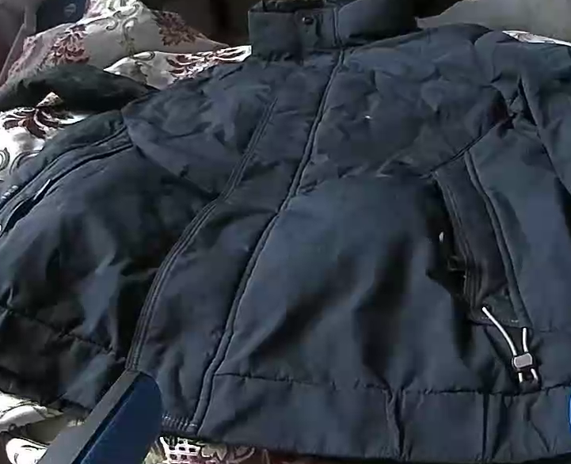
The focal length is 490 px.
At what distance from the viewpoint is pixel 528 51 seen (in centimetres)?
44.4

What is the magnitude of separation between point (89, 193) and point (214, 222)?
9.3 cm

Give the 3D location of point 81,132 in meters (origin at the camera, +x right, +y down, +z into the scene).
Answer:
(-0.207, -0.098, 0.452)

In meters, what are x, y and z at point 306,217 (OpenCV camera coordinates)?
(0.013, -0.010, 0.319)

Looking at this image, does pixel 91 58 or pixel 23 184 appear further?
pixel 91 58

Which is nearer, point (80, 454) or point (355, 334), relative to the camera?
point (80, 454)

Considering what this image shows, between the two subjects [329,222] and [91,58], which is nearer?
[329,222]

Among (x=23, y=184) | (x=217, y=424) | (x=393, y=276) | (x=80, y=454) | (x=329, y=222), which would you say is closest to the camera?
(x=80, y=454)

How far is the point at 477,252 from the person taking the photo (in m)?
0.283

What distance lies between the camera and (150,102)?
552 millimetres

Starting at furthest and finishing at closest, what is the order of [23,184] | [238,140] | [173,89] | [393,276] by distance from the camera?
[173,89] → [238,140] → [23,184] → [393,276]

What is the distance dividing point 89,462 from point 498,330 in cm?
22.0

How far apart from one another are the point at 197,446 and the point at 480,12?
2132mm

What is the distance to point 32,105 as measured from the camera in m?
0.524

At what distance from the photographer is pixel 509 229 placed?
0.298 meters

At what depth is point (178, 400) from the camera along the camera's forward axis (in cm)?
24.6

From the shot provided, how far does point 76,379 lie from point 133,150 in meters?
0.220

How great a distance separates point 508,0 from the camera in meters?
1.777

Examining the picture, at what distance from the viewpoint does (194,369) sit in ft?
0.834

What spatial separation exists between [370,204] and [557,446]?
18.6 centimetres

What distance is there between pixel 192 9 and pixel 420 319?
2045mm

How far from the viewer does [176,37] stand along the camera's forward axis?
955mm

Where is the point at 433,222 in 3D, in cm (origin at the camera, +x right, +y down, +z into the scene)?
(9.3, -0.6, 29.7)
